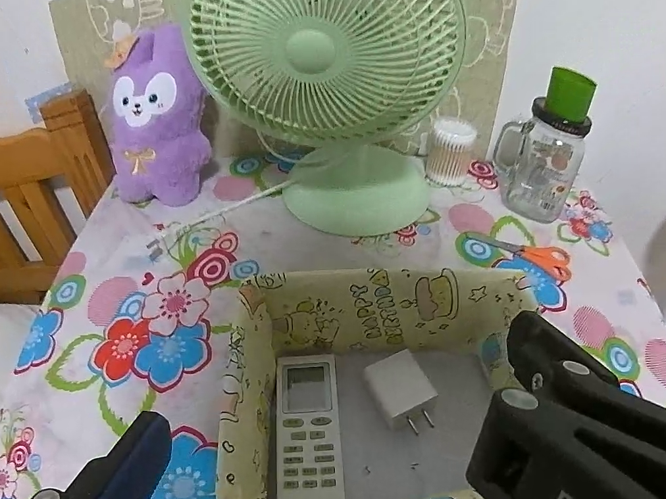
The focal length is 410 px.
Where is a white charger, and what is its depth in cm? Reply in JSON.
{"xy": [403, 392], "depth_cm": 27.7}
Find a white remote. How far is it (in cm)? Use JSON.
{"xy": [308, 401], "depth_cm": 28.1}
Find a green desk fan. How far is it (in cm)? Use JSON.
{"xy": [326, 30], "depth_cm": 22.5}
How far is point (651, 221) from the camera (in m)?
0.608
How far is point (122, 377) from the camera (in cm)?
32.1
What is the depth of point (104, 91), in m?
0.442
